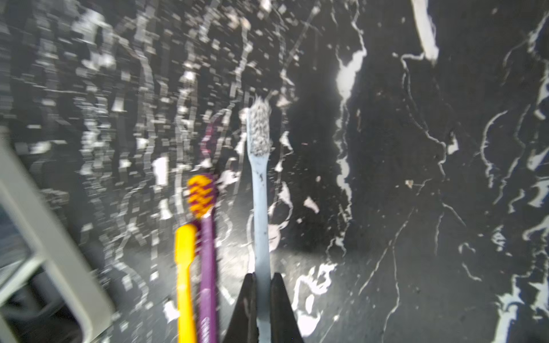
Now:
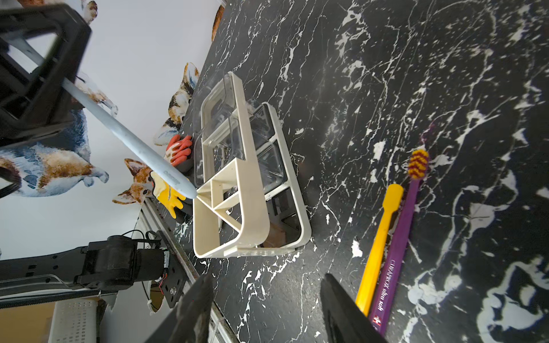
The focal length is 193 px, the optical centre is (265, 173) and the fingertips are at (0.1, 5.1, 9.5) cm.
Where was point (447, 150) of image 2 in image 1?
[231, 164]
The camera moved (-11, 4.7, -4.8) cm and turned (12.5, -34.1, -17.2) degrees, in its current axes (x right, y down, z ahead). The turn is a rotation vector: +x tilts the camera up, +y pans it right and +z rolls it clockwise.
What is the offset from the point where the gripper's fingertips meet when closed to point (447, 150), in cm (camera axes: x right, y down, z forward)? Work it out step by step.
Match in image 1: (231, 164)
Lens distortion: small
With the camera's turn undone = (231, 164) rotated by (-12.5, 34.1, 17.2) degrees = (348, 216)
Shift in x = 348 − 447 = -99 px
Pixels from centre = 348 − 265 = 83 px
Depth = (focal length × move right − pixels from centre × move ahead) / shift = (193 × (-11) − 83 × (-4.8)) / (-99) = (-2123 − (-398.4)) / (-99) = -1724.6 / (-99) = 17.4 cm
Right of the camera ≈ 16.5 cm
Down from the camera ≈ -1.9 cm
Offset = (right, down, depth) − fingertips = (16.5, -1.9, 17.4) − (0.1, 5.1, 9.5) = (16.4, -7.0, 7.9) cm
Would the fingertips close on that exact spot? no
